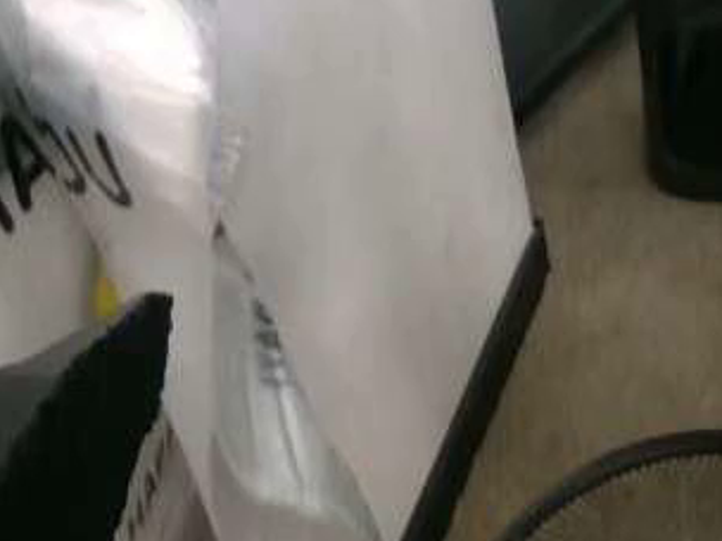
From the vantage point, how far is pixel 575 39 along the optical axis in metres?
1.12

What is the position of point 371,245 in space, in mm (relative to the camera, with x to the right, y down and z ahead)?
(10, -13, 587)

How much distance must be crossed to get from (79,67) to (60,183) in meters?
0.06

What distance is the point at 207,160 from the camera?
28.7 cm

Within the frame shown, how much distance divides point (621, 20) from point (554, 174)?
287 mm

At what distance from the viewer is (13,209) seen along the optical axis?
318 mm

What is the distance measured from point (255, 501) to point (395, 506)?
0.31 metres

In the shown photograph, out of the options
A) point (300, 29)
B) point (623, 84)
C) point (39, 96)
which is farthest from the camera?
point (623, 84)

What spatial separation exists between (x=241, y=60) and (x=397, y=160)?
7.23 inches

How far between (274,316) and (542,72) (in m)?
0.73

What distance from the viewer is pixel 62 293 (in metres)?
0.33

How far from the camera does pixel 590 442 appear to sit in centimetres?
71.5

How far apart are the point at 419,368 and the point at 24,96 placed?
0.41 m

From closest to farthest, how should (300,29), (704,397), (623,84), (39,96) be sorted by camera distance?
(39,96), (300,29), (704,397), (623,84)

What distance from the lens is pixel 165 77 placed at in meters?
0.28

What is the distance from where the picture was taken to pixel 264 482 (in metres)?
0.34

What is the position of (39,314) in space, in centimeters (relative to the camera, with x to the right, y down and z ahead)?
(-13.0, 1.4, 32.1)

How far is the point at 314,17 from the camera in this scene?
525 mm

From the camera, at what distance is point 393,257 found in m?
0.61

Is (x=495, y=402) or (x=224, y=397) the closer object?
(x=224, y=397)

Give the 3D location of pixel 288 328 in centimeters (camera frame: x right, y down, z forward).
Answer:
(-4.6, 2.9, 50.9)

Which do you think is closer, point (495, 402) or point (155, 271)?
point (155, 271)
